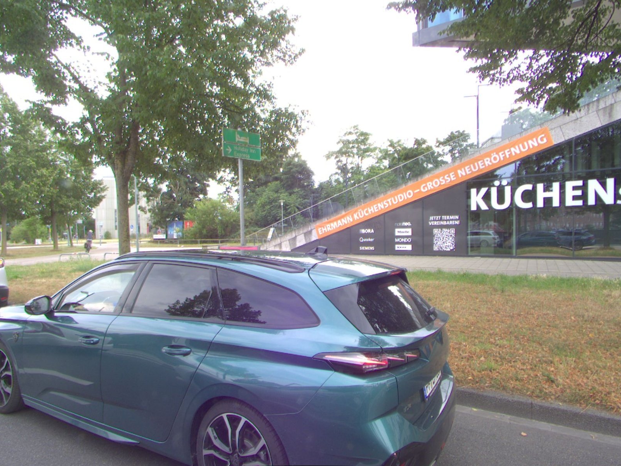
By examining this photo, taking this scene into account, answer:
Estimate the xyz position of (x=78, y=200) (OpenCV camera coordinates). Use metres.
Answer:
(-22.19, -2.93, 36.09)

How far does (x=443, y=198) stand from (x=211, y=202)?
39152mm

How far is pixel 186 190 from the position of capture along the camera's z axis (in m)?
59.6

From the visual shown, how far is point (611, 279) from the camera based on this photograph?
9767 millimetres

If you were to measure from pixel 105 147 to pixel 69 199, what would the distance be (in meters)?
32.1

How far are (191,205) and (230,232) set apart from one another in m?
10.5

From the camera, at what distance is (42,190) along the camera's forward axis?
31441 mm

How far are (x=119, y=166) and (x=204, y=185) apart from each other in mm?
54005

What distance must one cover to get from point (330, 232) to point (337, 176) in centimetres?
3415

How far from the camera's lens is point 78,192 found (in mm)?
36410

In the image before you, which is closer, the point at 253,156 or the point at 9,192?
the point at 253,156

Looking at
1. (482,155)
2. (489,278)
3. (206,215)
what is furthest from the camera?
(206,215)

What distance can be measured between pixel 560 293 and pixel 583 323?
270cm

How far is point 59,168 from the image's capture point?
30.0 metres

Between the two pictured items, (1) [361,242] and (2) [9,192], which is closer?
(1) [361,242]

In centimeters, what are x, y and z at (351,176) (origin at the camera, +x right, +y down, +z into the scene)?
(564, -756, 5325)

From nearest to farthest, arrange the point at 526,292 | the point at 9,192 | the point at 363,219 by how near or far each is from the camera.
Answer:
the point at 526,292, the point at 363,219, the point at 9,192

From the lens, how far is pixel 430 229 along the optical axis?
726 inches

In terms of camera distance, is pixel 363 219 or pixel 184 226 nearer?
pixel 363 219

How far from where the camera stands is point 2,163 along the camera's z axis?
90.2 feet

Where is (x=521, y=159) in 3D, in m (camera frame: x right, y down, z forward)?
(8.88, -2.96, 16.30)

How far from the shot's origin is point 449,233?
18.0 meters

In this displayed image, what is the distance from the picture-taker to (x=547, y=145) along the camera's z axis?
1577cm
